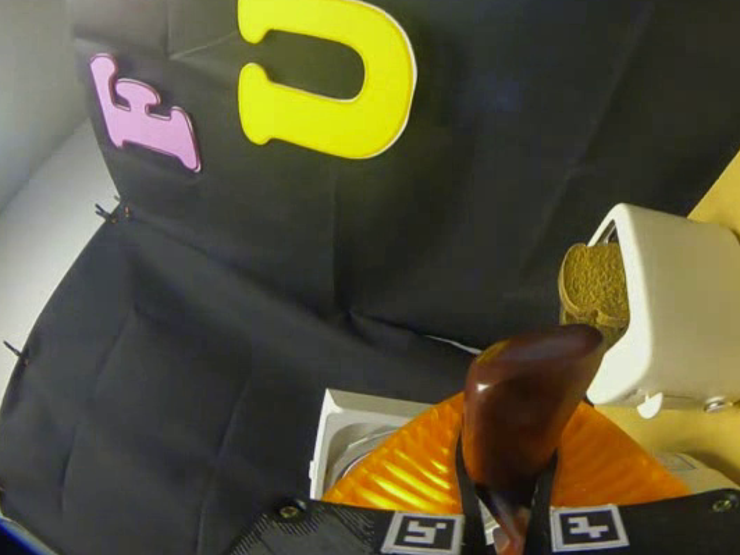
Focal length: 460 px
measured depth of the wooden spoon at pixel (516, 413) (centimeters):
8.1
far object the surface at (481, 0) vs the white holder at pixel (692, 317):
surface at (481, 0)
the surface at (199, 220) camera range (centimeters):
78.2
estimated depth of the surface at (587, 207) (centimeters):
56.0
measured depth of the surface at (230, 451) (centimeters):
111.2
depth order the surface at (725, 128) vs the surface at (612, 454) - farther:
surface at (725, 128)
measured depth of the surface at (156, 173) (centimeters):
75.4
